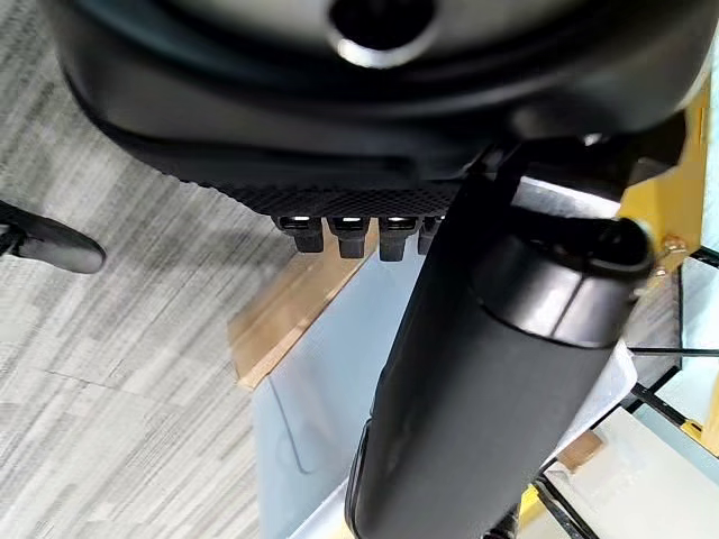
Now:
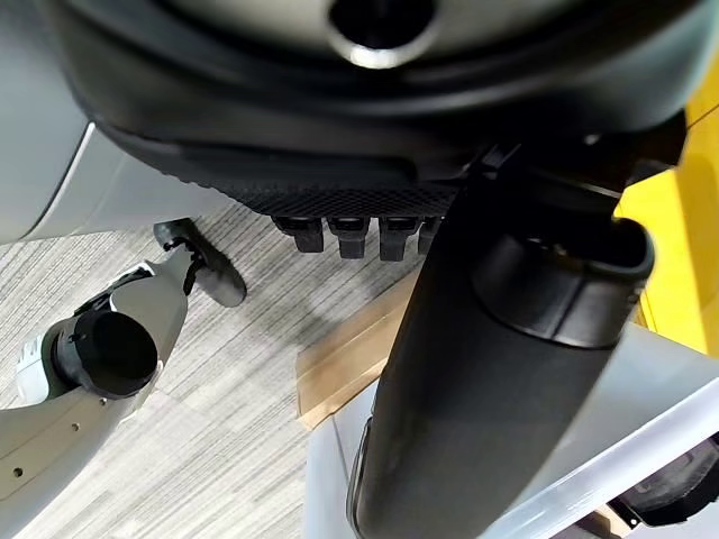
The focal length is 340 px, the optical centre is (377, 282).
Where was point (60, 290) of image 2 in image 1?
out of view
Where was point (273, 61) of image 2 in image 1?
on the gripper
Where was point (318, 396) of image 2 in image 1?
[253, 359]
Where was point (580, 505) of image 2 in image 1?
hidden
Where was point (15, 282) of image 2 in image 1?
out of view
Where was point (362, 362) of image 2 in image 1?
[287, 320]
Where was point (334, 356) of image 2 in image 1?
[262, 319]
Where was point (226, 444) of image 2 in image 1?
[178, 417]
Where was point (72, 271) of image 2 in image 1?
out of view
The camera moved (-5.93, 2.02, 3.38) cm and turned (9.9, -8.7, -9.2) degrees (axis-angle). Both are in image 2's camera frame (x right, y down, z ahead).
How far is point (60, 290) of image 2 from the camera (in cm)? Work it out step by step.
Match in image 1: out of view, so can't triangulate
Depth ≈ 58.0 cm
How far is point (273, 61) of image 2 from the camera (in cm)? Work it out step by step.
Match in image 1: it moves with the camera, so can't triangulate
Depth ≈ 4.5 cm
